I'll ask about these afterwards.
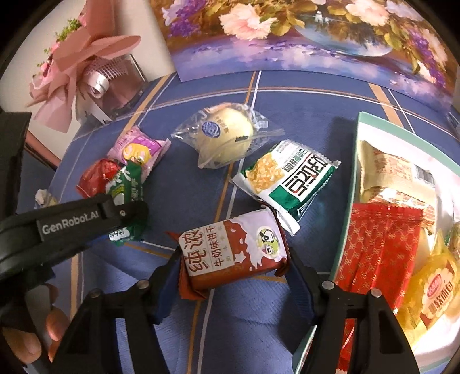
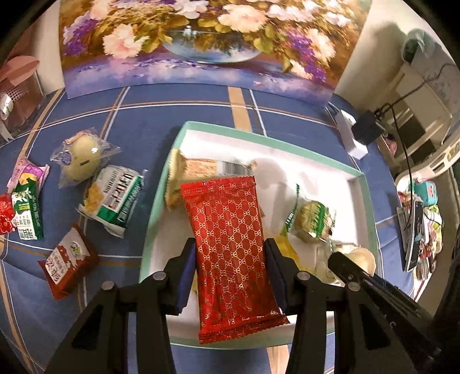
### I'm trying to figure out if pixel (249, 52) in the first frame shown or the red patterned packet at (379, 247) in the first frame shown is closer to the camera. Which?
red patterned packet at (379, 247) in the first frame shown

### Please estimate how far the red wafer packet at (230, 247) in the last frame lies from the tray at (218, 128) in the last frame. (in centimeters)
15.0

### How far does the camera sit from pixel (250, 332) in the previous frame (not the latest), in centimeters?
10.9

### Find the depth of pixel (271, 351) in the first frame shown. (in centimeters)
9.9

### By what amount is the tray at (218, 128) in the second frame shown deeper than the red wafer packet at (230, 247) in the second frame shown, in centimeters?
9.7

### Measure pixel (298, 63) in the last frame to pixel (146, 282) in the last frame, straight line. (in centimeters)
38.9

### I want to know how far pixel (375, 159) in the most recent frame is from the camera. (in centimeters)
32.3

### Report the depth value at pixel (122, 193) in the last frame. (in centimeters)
14.9

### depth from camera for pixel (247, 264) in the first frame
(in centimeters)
9.4

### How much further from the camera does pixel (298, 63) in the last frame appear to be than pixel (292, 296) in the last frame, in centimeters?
18.4

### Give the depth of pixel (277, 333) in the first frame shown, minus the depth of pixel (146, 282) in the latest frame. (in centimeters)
3.6

